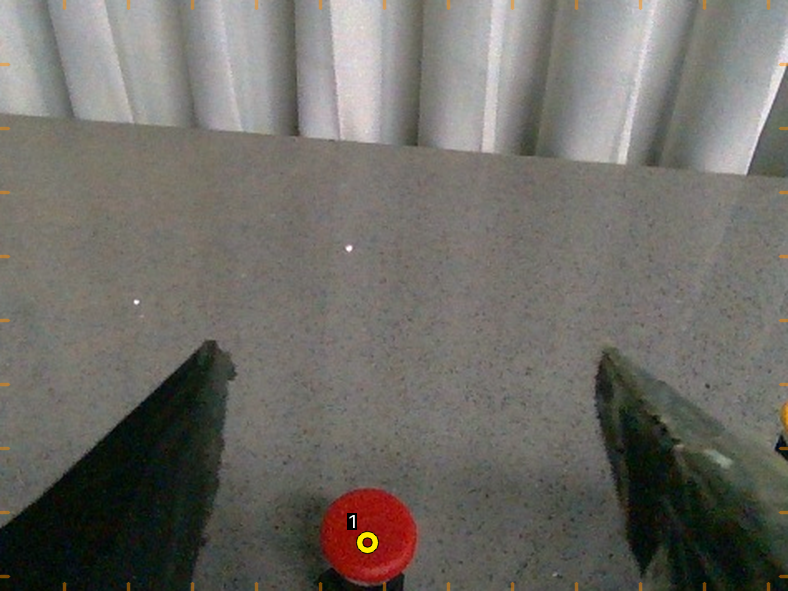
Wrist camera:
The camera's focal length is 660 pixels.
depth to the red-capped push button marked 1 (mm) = 250
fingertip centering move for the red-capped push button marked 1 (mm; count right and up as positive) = [-1, -160]
